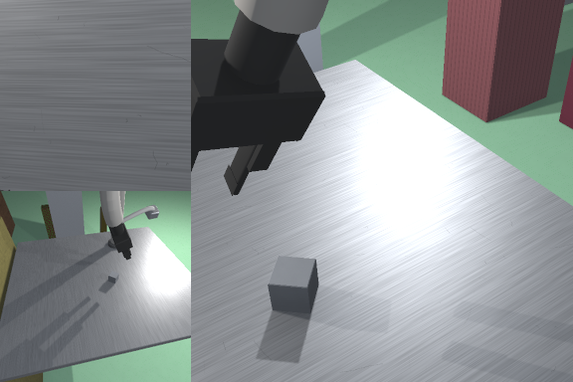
The estimated depth of the surface at 116,87 from the camera is 11 in.
The camera sees the surface at 69,129 at a depth of 11 in.
Straight-line distance, the surface at 121,159 to the surface at 116,87: 2 in.
The z-distance from the camera to the surface at 148,70 is 11 in.
The surface at 121,159 sits 11 in from the camera.
